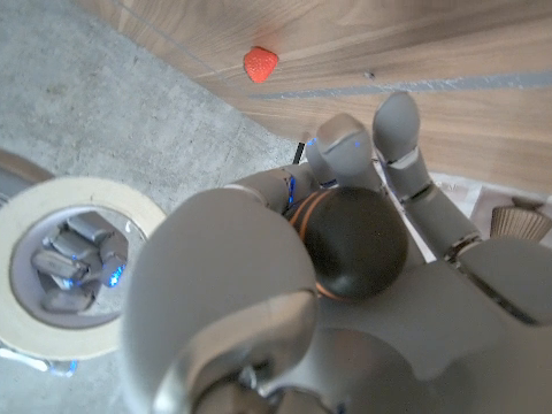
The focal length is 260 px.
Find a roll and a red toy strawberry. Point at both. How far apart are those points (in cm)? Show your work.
Roll: at (59, 263), depth ≈ 19.2 cm
Red toy strawberry: at (259, 63), depth ≈ 36.4 cm
Gap in the image plane ≈ 25.8 cm
Depth gap = 36.4 − 19.2 = 17.2 cm
Total distance = √(gap in the image plane² + depth gap²) = √(25.8² + 17.2²) = 31.0 cm
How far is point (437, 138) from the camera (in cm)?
37.7
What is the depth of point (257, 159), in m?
0.946
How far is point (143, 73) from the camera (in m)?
0.688
